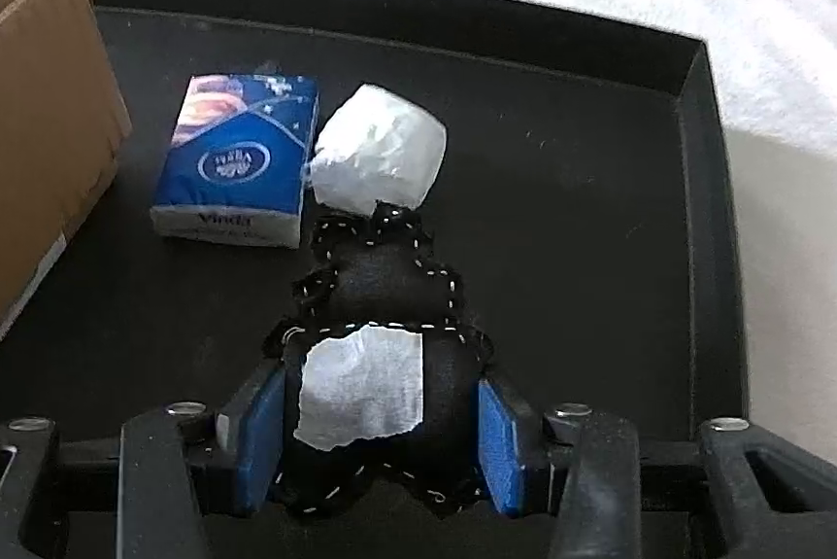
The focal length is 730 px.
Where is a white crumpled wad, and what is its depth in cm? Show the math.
Location: (382, 156)
Edge pixels: (320, 133), (434, 182)
Apparent size = sqrt((434 - 320)^2 + (182 - 133)^2) = 124 px
Physical size ≈ 4.0 cm
Depth = focal length * physical size / apparent size = 730 * 4.0 / 124 = 23.5 cm
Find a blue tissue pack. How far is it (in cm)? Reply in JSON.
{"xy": [241, 170], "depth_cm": 21.9}
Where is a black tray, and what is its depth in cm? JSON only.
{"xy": [692, 185], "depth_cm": 24.2}
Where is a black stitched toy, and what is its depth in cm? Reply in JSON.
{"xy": [377, 340], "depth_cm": 12.4}
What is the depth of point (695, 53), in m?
0.26
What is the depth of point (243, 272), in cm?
21.4
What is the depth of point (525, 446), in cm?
9.0
